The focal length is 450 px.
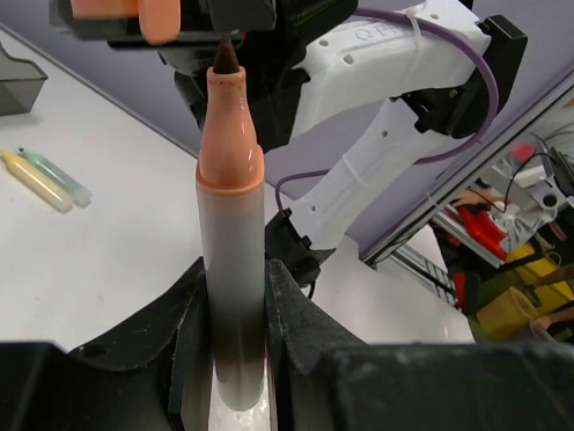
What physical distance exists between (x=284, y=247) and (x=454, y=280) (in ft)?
2.194

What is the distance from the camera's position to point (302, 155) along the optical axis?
0.845 meters

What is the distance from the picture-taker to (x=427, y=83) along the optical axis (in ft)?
1.242

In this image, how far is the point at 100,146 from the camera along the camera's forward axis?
643 millimetres

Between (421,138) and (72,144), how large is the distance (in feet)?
1.500

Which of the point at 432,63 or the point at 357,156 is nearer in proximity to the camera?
the point at 432,63

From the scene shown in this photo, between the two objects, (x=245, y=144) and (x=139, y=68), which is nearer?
(x=245, y=144)

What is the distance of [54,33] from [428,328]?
0.874 m

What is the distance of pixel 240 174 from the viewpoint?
89mm

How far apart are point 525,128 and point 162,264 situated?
0.626 meters

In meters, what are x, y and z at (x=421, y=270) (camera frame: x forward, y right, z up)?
(1.074, 0.312, -0.128)

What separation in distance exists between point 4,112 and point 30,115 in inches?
1.64

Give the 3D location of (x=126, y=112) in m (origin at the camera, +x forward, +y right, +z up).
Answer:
(0.743, -0.269, 0.172)

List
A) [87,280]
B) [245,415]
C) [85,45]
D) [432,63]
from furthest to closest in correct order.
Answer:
[85,45] > [87,280] > [432,63] > [245,415]

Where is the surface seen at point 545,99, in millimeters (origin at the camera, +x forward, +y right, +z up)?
(748, 414, 187)

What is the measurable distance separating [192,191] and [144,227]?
0.466 feet

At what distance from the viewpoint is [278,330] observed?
0.087 meters

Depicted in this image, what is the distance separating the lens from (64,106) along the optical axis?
25.72 inches

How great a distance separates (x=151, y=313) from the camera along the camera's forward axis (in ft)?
0.302

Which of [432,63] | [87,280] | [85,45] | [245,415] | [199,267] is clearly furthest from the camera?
[85,45]

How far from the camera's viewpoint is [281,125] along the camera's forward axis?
302 millimetres

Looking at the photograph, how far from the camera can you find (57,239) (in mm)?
489

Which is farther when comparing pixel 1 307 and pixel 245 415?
pixel 1 307
